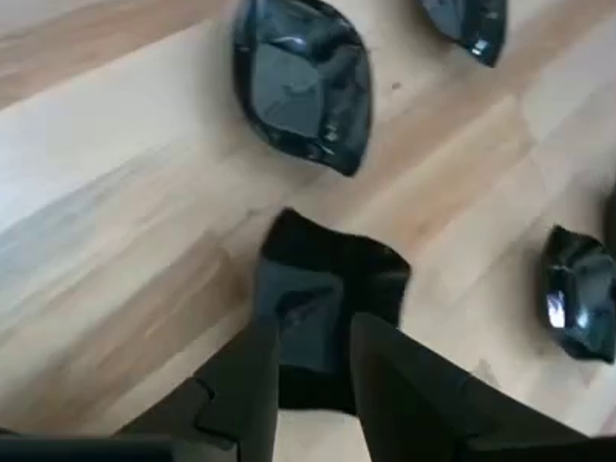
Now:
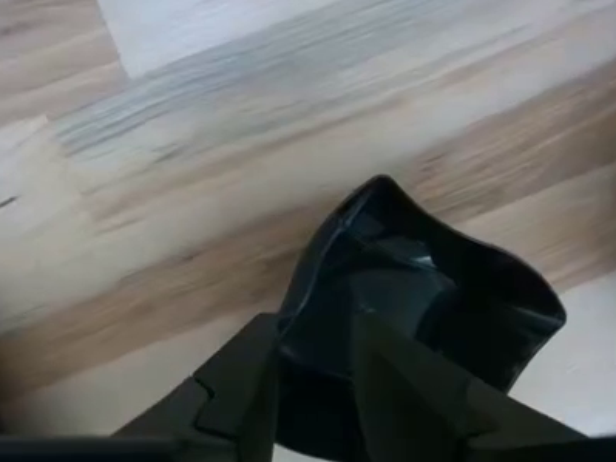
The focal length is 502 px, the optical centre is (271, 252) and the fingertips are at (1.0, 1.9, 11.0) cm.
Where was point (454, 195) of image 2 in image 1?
[88, 392]
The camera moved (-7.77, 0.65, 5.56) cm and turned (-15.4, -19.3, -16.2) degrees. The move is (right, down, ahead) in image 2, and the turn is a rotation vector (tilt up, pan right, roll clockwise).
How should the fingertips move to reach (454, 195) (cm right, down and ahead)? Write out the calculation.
Same point in image 1: (88, 392)
Lens distortion: small
Corrected for the turn = (88, 392) rotated by (15.4, 19.3, 16.2) degrees = (256, 221)
Disparity in x = 256 − 454 = -198 px
Pixels from centre = 256 − 271 = -15 px
Depth = (focal length × move right − pixels from centre × move ahead) / disparity = (502 × (-7.77) − (-15) × 5.56) / (-198) = (-3900.54 − (-83.4)) / (-198) = -3817.14 / (-198) = 19.3 cm
Right of the camera = (x − centre x) × depth / focal length = (454 − 271) × 19.3 / 502 = 7.0 cm
Down from the camera = (y − centre y) × depth / focal length = (195 − 252) × 19.3 / 502 = -2.2 cm
Offset = (right, down, depth) − fingertips = (7.0, -2.2, 19.3) − (1.0, 1.9, 11.0) = (6.0, -4.1, 8.3) cm
Between the fingers? no
